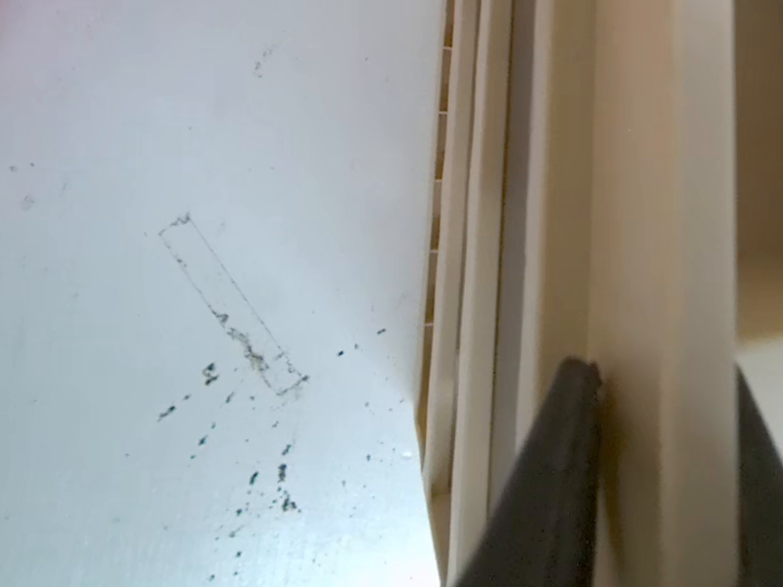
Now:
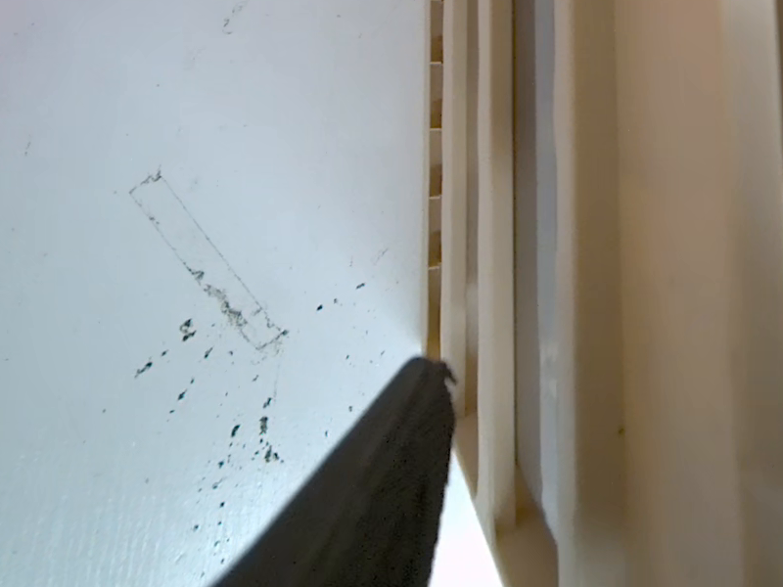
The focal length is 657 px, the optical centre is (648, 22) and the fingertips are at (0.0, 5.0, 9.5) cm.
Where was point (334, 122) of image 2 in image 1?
[356, 166]
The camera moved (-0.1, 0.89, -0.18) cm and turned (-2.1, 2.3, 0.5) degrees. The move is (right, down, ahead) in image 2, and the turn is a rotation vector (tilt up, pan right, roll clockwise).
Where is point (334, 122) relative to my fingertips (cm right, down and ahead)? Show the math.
In image 1: (356, 166)
Lens distortion: small, but non-square pixels can throw off triangulation
Depth by eye ≈ 30.6 cm
Right of the camera ≈ -14.7 cm
Down from the camera ≈ 4.4 cm
Offset = (right, down, depth) - fingertips = (-14.7, 4.4, 30.6) - (0.0, 5.0, 9.5) = (-14.7, -0.6, 21.1) cm
Between the fingers? no
